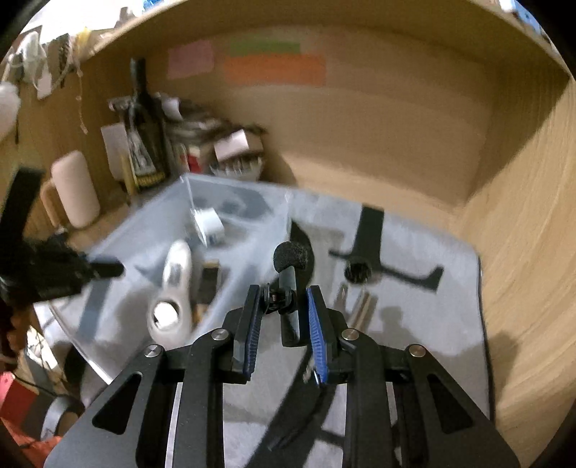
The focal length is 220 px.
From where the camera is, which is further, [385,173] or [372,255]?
[385,173]

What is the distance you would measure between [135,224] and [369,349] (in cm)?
25.8

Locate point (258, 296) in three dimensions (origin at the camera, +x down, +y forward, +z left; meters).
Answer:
(0.029, 0.107, 0.013)

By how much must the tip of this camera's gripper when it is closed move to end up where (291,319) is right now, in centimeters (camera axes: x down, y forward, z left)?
(0.7, -1.8, -0.3)

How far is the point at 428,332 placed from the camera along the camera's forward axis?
0.194 m

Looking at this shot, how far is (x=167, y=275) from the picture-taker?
0.218m

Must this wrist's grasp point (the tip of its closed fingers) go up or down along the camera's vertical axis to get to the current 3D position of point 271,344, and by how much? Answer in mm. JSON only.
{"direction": "down", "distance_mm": 65}

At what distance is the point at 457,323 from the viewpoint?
19.6 centimetres

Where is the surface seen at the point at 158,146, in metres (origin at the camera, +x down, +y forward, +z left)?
(-0.163, 0.326, 0.223)

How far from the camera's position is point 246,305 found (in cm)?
9.7

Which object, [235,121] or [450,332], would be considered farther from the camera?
[235,121]

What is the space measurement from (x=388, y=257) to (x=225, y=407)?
0.269 metres

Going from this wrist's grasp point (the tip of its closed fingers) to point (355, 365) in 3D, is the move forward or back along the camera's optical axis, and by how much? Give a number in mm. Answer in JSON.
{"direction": "back", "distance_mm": 67}

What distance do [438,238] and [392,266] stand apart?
10.9 cm

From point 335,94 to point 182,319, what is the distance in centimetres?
39.9

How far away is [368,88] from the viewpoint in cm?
29.4

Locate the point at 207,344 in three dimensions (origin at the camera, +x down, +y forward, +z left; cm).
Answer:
(3.9, 7.1, 2.8)

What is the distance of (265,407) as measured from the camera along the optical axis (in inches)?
5.65

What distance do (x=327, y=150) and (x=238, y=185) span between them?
0.213 m

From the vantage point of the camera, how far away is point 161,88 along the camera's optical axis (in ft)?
1.348

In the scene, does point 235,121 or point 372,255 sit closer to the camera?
point 372,255

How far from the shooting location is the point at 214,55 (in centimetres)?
33.3

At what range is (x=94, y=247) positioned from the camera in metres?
0.269

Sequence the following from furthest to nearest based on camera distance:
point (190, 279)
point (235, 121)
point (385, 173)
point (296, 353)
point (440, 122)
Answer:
point (235, 121)
point (385, 173)
point (440, 122)
point (190, 279)
point (296, 353)

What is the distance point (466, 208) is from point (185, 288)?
1.577 feet

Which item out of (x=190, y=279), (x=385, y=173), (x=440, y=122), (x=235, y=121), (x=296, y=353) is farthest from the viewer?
(x=235, y=121)

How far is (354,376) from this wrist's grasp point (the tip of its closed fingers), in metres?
0.075
